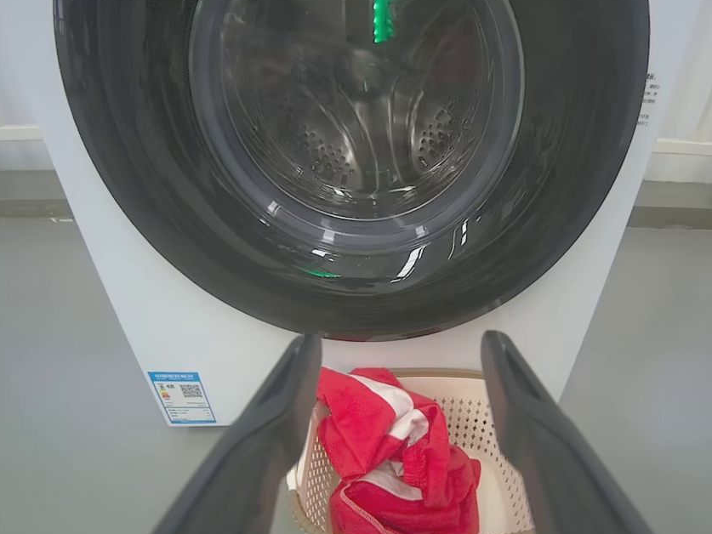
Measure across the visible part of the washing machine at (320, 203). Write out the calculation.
Real span ≈ 61.2 cm
Opposite edges: (70, 203), (632, 203)
Span in the image = 632 − 70 = 562 px
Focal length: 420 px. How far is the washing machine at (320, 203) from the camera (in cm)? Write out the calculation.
Distance = focal length × real span / span in the image = 420 × 61.2 / 562 = 45.7 cm
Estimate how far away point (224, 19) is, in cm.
36.5
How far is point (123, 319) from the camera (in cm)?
51.7
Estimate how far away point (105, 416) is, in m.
0.68
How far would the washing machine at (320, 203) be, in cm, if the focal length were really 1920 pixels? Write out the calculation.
Distance = focal length × real span / span in the image = 1920 × 61.2 / 562 = 209.1 cm
